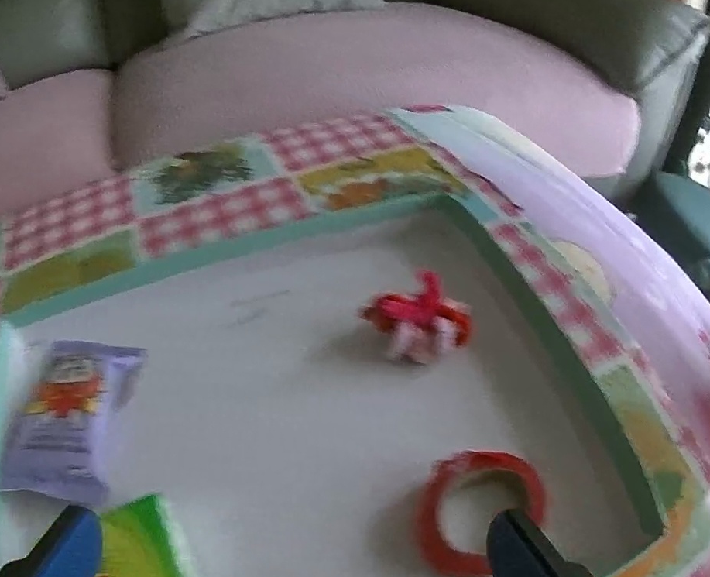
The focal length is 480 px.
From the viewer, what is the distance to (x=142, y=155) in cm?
46.9

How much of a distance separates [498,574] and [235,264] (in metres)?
0.229

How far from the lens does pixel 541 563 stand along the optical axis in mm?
78

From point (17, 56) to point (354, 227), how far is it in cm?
87.6

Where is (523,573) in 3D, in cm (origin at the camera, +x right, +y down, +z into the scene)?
(3.7, 5.6, 8.2)

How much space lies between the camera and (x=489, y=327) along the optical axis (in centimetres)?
25.7

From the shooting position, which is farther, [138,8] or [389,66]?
[138,8]

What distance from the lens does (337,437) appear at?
0.213 metres

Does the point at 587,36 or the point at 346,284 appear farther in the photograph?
the point at 587,36

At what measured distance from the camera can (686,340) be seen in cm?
26.3

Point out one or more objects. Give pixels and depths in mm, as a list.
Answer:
- purple snack pack (66, 431): 195 mm
- white tray (282, 407): 225 mm
- green packet (143, 554): 150 mm
- red tape roll (484, 508): 188 mm

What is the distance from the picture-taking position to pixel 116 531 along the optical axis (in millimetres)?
155

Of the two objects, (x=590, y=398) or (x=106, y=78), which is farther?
(x=106, y=78)

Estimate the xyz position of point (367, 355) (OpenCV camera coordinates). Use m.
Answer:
(0.007, 0.034, 0.247)

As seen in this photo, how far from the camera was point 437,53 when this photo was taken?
0.623 m

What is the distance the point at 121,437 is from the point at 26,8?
3.114 ft

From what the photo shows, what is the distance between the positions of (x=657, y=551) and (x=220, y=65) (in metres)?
0.697

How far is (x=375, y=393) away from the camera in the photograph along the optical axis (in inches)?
9.08
